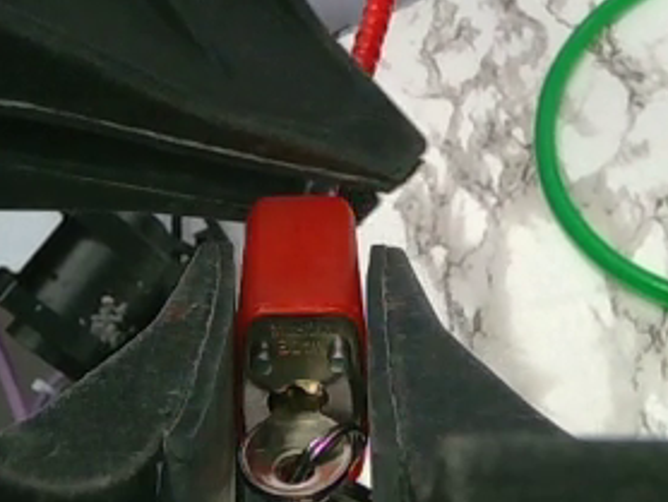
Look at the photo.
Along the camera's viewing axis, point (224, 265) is 13cm out.
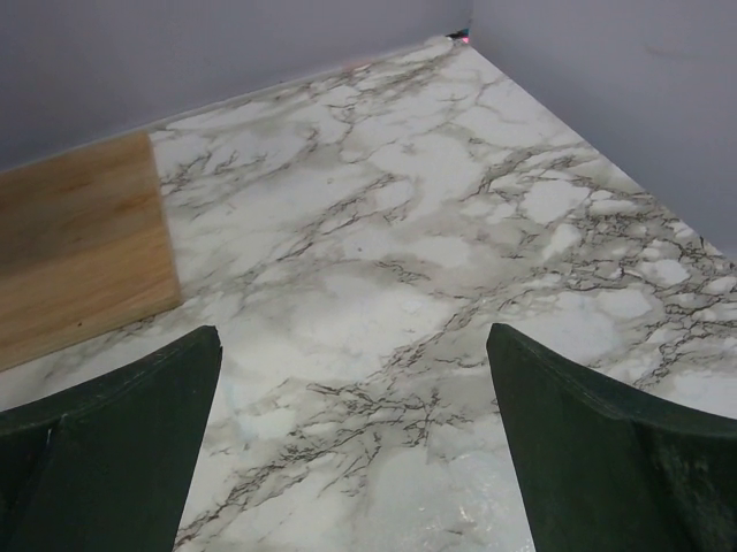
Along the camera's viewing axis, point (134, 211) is 37cm out.
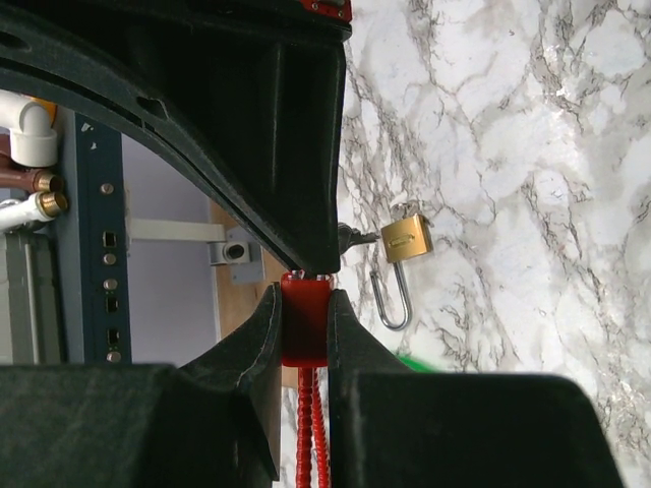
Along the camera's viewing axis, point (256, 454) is 8cm out.
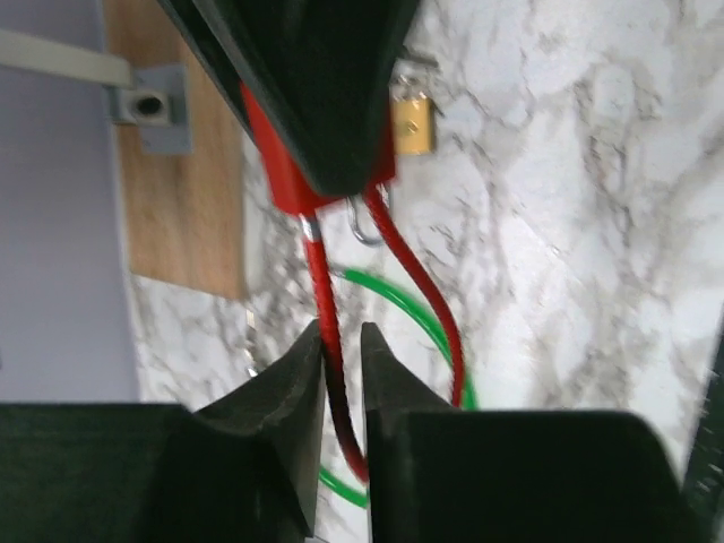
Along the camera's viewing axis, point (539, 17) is 32cm out.
